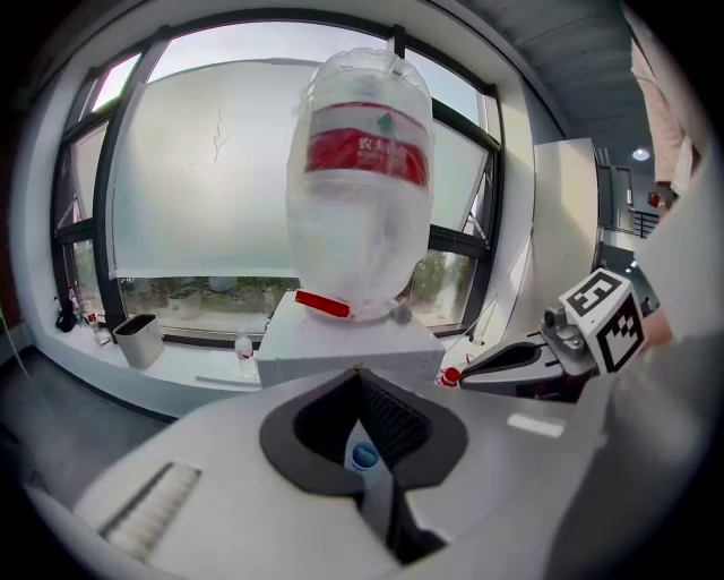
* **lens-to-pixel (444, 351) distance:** 25.8 cm
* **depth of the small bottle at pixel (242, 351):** 58.6 cm
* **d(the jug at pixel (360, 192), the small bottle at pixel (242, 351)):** 72.4 cm
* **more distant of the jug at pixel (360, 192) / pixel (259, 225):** pixel (259, 225)
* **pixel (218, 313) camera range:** 86.7 cm
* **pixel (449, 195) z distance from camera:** 101.4 cm
